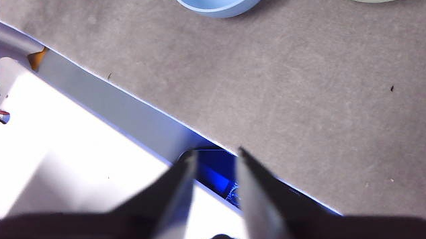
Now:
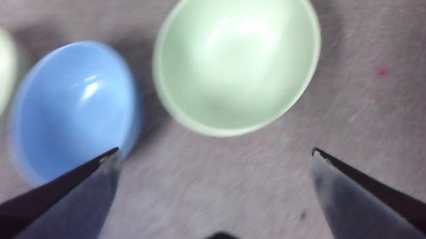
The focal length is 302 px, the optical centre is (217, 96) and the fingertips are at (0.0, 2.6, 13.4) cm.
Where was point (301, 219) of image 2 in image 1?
[390, 90]
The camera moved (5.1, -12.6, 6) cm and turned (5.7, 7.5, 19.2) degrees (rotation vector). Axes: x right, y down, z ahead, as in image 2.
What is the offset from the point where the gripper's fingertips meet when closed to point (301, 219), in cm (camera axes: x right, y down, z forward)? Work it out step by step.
Same point in image 1: (390, 90)
Lens distortion: small
With the camera's turn undone = (390, 90) rotated by (-5.7, -7.5, -19.2) degrees = (335, 72)
Disparity in y = 72 − 219 = -147 px
Pixels from centre = 72 − 96 = -24 px
Depth = (focal length × move down − pixels from centre × move ahead) ÷ disparity = (302 × (-12.6) − (-24) × 6) ÷ (-147) = (-3805.2 − (-144)) ÷ (-147) = -3661.2 ÷ (-147) = 24.9 cm
Right of the camera = (x − centre x) × depth ÷ focal length = (301 − 217) × 24.9 ÷ 302 = 6.9 cm
Down from the camera = (y − centre y) × depth ÷ focal length = (219 − 96) × 24.9 ÷ 302 = 10.1 cm
From the fingertips = (right, down, depth) − fingertips = (6.9, 10.1, 24.9) − (0.0, 2.6, 13.4) = (6.9, 7.5, 11.5) cm
If I closed now, would that point be between the fingertips? no
